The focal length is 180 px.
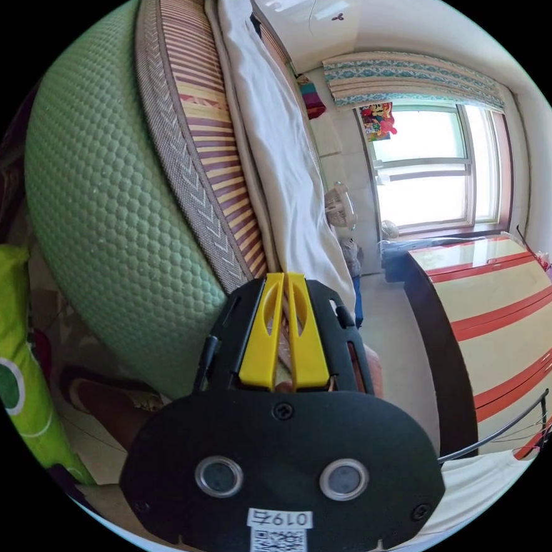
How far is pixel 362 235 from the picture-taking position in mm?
2033

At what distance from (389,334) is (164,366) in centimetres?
196.5

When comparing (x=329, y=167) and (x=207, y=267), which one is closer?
(x=207, y=267)

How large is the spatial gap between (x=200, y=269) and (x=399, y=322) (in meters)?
2.067

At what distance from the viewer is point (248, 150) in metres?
0.179

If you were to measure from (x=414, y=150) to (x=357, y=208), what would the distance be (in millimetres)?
1194

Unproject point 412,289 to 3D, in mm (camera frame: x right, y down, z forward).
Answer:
(1491, 143, 1558)

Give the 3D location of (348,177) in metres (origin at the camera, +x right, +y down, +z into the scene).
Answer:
(0.807, -1.119, 1.698)

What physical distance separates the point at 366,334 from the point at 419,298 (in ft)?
2.231

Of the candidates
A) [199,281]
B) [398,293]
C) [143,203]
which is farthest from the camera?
[398,293]

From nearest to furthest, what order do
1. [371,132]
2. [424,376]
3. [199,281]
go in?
[199,281], [424,376], [371,132]

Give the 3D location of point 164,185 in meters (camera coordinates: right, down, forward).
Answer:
(-0.080, -0.063, 0.100)

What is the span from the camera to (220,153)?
150 millimetres

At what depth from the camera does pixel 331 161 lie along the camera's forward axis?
1.638 metres

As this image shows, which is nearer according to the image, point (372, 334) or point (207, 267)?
point (207, 267)

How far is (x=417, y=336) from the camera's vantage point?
4.415 feet

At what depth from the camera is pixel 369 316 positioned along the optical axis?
1820 mm

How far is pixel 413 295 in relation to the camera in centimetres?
154.9

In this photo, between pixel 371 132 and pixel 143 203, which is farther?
pixel 371 132

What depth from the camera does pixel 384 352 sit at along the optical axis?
4.609 ft

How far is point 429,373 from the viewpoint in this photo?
1.015 meters

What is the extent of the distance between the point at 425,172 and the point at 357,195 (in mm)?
1151

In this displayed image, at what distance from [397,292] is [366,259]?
2.029ft
